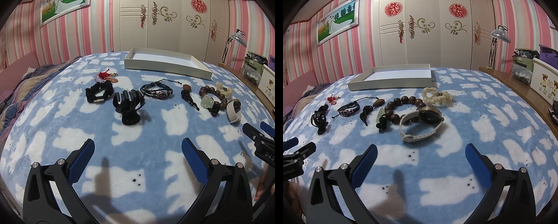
Distance of pixel (x=98, y=133) from the lens in millimeters? No need to be exact.
Answer: 154
Pick the nearer of pixel (x=57, y=147) and pixel (x=92, y=109).
Answer: pixel (x=57, y=147)
How far is pixel (x=199, y=57) from where the picture was taken in millimeters? No need to be exact.
Answer: 1110
Estimate how far pixel (x=98, y=133) lies from pixel (x=134, y=52) in the physical scene. Report lengths in millimeters. No need to be exact.
Answer: 487
